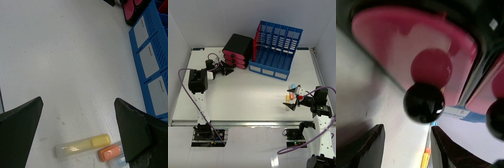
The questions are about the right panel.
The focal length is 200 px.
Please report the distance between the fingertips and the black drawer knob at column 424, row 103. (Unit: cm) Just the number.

3.6

